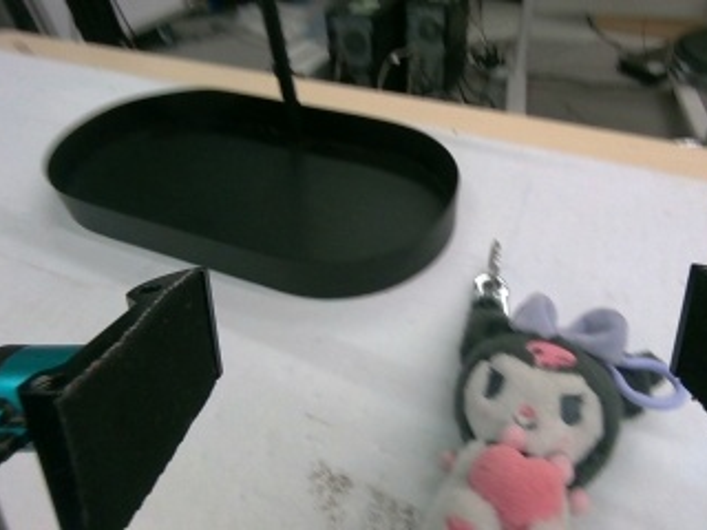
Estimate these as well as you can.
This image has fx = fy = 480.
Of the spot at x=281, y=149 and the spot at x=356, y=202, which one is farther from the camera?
the spot at x=281, y=149

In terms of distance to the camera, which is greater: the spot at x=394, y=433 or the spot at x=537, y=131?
the spot at x=537, y=131

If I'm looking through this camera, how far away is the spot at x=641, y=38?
83.0 in

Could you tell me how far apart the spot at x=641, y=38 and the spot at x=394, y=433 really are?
101.0 in

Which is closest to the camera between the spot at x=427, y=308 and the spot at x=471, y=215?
the spot at x=427, y=308

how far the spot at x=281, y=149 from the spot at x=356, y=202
3.7 in

